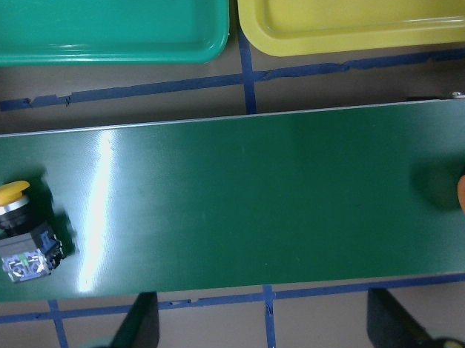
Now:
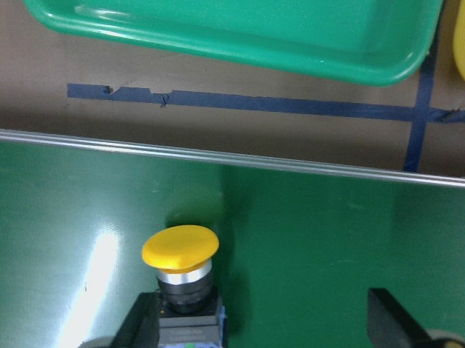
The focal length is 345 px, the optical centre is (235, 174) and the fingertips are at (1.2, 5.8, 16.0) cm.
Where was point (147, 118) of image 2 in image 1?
[55, 115]
